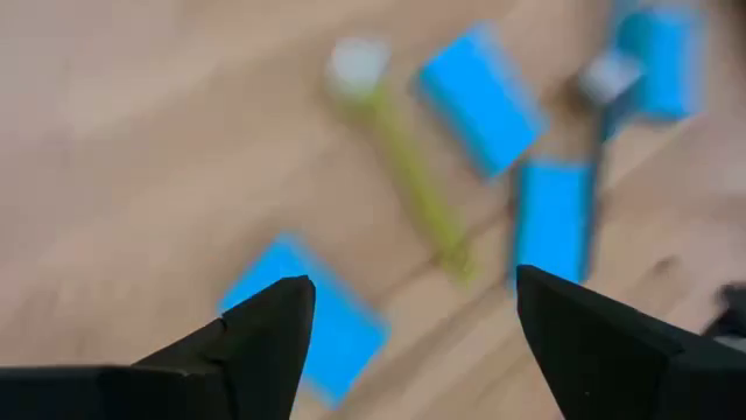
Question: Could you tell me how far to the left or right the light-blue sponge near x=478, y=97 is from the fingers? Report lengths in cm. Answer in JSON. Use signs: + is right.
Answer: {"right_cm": 7.1}

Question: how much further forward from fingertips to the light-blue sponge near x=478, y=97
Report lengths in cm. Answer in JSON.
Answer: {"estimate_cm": 21.8}

